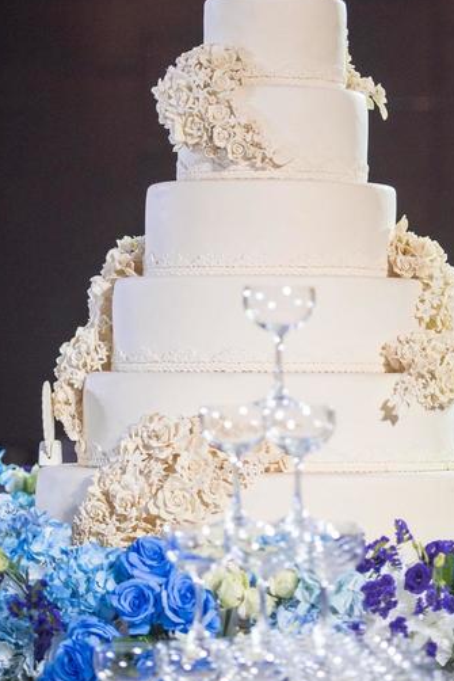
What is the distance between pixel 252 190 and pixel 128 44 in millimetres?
9273

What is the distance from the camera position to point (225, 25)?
9502 millimetres

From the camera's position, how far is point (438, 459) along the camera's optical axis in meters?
9.14

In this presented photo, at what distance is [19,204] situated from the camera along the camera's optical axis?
18469 millimetres

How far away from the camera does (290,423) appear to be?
5.27 m

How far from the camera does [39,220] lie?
726 inches

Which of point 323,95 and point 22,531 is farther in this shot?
point 323,95

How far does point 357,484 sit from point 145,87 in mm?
9799

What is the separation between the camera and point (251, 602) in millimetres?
7292

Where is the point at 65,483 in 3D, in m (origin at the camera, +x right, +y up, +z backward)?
(-0.40, -0.36, -9.11)

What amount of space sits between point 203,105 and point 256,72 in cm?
22

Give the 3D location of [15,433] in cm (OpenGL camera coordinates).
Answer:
(-107, -47, -1836)

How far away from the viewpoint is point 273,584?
7493 millimetres

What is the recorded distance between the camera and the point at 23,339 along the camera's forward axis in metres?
18.5

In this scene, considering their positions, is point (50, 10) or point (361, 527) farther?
point (50, 10)

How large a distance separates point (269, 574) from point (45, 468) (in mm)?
3988

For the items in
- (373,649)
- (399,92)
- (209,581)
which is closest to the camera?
(373,649)

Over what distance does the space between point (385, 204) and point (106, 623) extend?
245 cm

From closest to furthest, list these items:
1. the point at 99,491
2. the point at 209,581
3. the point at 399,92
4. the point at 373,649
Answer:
1. the point at 373,649
2. the point at 209,581
3. the point at 99,491
4. the point at 399,92

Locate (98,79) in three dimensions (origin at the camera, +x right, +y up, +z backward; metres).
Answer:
(-0.65, 1.32, -18.38)

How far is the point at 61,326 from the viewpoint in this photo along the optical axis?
1849 cm

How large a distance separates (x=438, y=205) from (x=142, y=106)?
1.58 meters

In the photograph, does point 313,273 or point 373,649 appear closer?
point 373,649
